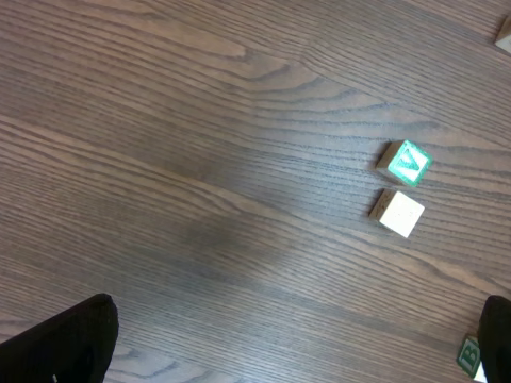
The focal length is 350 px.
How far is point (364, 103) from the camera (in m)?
0.310
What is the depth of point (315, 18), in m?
0.301
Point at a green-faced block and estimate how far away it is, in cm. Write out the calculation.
Location: (404, 164)
Endpoints: (394, 177), (416, 146)
Size in the image = √((416 − 394)² + (177 − 146)²) = 38 px
Real size ≈ 3.2 cm
Distance from the camera = focal length × real size / size in the image = 350 × 3.2 / 38 = 29.5 cm
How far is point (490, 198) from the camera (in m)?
0.328
